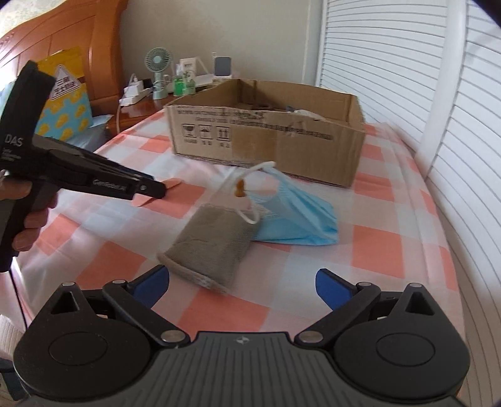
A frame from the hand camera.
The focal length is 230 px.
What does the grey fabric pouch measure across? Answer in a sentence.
That'd be about 5.8 centimeters.
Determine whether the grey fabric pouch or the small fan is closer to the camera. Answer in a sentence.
The grey fabric pouch is closer to the camera.
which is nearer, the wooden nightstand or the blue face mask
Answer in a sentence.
That's the blue face mask.
